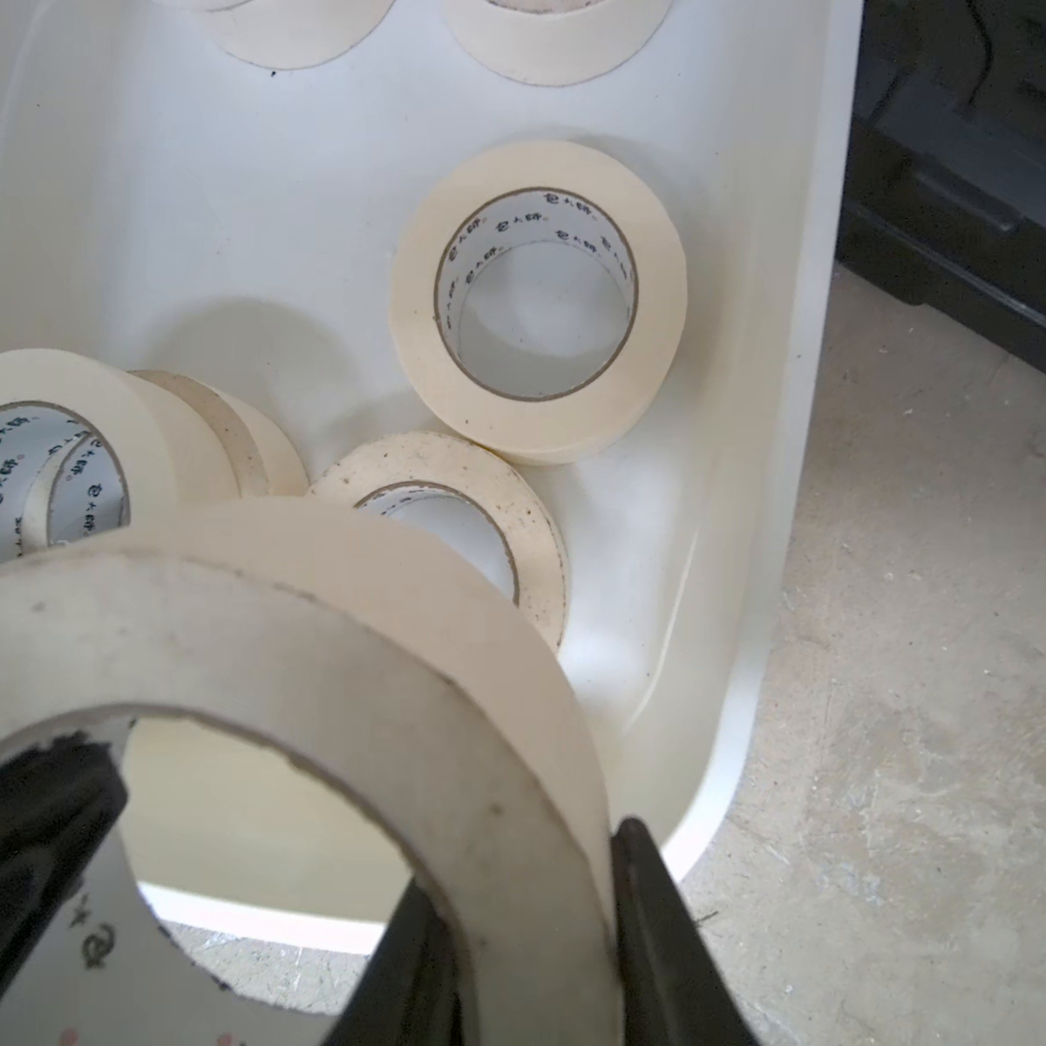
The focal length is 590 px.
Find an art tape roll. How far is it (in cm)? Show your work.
Position in the image: (535, 190)
Edges: (468, 438), (609, 156)
Size in pixels = sqrt((609 - 468)^2 + (438 - 156)^2) = 315 px
True size: about 11.7 cm
Distance = focal length * true size / size in pixels = 590 * 11.7 / 315 = 21.9 cm
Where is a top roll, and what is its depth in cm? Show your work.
Position in the image: (541, 41)
Edges: (460, 43), (644, 43)
Size in pixels = 644 - 460 = 184 px
True size: about 8.3 cm
Distance = focal length * true size / size in pixels = 590 * 8.3 / 184 = 26.6 cm
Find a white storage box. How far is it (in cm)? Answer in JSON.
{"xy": [112, 193], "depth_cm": 28.1}
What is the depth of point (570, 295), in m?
0.266
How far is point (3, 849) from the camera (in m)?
0.078
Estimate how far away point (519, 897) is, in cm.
6.9
